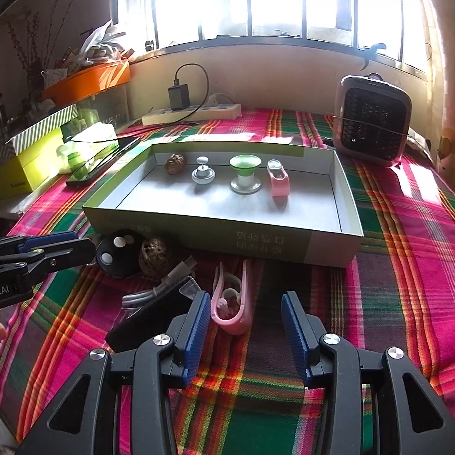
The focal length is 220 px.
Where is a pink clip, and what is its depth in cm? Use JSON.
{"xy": [232, 312], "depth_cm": 12.9}
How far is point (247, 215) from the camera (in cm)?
20.6
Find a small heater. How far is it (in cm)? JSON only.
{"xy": [372, 116], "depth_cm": 23.8}
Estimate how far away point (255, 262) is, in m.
0.169
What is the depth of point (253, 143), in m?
0.247
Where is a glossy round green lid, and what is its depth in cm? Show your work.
Location: (244, 163)
Endpoints: (230, 165), (259, 165)
Apparent span = 259 - 230 = 29 px
Real span ~ 2.9 cm
Distance from the camera = focal length * real span / apparent span = 220 * 2.9 / 29 = 22.0 cm
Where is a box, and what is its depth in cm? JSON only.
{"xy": [198, 221], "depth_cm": 15.3}
